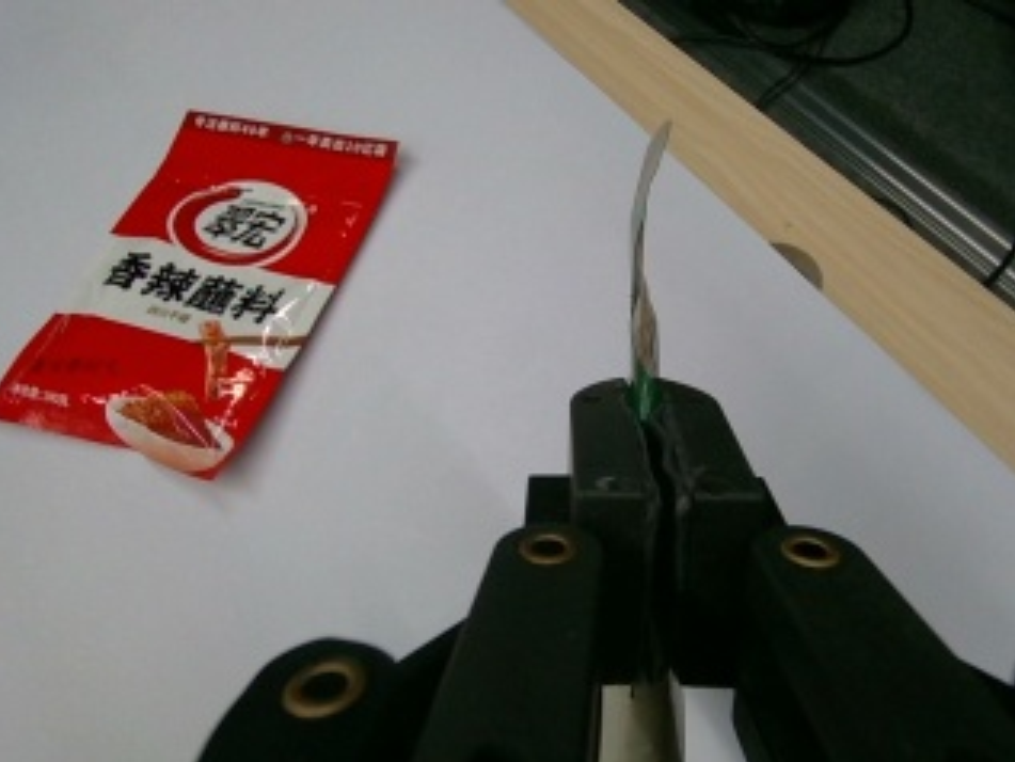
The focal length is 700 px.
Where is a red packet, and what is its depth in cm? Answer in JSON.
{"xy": [148, 372], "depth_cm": 35.8}
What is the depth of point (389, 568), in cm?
32.8
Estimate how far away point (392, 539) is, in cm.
33.4
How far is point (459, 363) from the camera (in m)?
0.38
